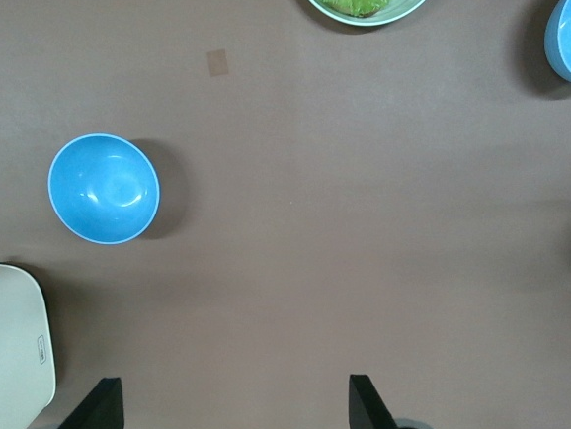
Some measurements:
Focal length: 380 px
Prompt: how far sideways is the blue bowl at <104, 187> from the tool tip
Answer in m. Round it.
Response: left by 0.20 m

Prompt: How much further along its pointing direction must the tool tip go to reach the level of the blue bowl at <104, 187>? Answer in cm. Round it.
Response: 35 cm

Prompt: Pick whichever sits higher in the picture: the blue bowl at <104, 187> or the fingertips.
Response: the blue bowl at <104, 187>

